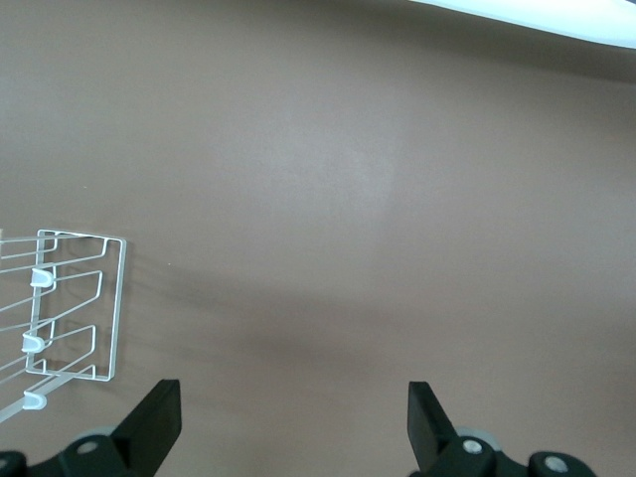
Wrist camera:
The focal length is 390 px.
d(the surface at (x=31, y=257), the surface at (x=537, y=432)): 85.7 cm
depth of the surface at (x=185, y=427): 62.2 cm
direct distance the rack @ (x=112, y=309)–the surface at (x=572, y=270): 73.5 cm
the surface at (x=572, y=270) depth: 60.8 cm
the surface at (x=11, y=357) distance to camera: 60.5 cm
